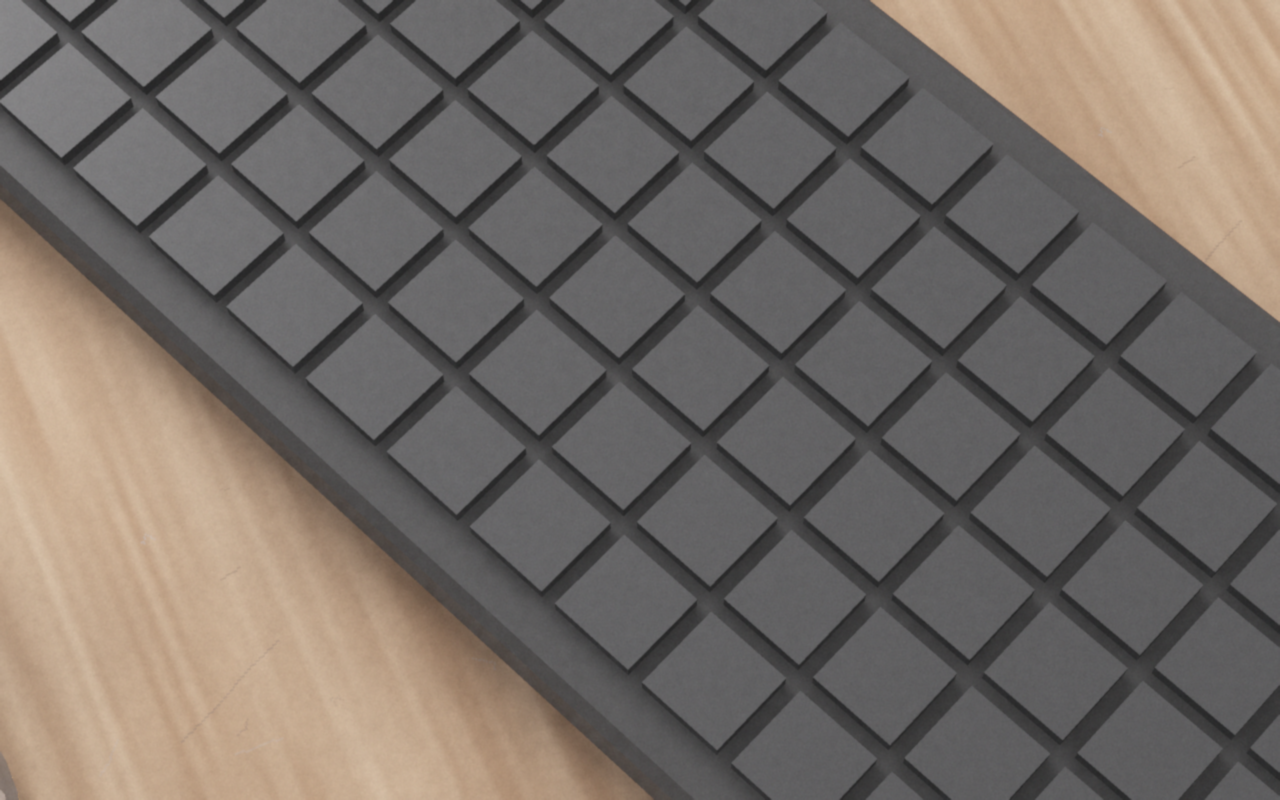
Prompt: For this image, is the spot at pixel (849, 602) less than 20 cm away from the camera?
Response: No.

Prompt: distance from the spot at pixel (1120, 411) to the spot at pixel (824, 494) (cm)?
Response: Estimated: 5.0 cm.

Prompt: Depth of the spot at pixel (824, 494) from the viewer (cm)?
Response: Its depth is about 43.7 cm.

